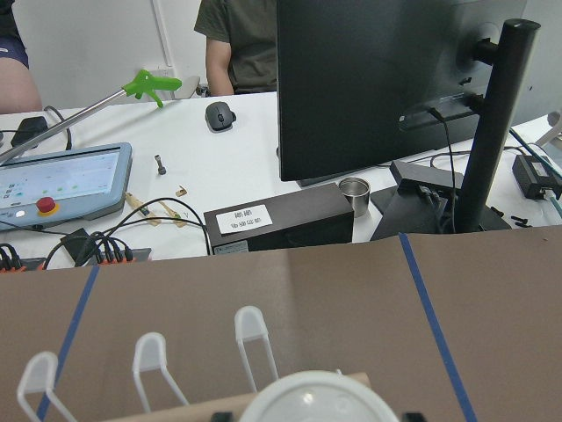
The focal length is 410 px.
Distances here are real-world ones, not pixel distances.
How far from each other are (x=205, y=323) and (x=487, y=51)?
0.47 m

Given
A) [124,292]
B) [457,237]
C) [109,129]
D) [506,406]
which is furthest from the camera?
[109,129]

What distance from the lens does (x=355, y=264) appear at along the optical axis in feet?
1.65

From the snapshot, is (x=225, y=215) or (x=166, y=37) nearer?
(x=225, y=215)

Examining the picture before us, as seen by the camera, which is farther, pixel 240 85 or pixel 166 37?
pixel 166 37

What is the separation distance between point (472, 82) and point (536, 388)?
392 millimetres

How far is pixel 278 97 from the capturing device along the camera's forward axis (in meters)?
0.49

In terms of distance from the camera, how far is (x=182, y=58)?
225.9cm

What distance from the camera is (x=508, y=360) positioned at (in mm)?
401

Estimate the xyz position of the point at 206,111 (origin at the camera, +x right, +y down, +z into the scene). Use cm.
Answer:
(-18.6, -24.2, 100.0)

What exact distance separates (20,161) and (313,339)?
2.524 ft

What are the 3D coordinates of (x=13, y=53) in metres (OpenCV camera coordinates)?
(-0.853, -0.497, 1.282)

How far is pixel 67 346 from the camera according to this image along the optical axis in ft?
1.44

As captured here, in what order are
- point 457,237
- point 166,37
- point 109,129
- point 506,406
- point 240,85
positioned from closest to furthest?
point 506,406, point 457,237, point 109,129, point 240,85, point 166,37

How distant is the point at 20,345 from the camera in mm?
443

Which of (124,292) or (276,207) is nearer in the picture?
(124,292)

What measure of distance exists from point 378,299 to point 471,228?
0.25m

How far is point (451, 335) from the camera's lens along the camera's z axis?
42.5cm

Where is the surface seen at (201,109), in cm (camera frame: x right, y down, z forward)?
(-21.2, -26.3, 106.7)

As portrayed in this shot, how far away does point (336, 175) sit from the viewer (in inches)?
31.09

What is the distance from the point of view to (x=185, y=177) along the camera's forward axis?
84.1cm

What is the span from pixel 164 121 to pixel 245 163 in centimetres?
29.7

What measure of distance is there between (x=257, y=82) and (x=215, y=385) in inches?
44.90
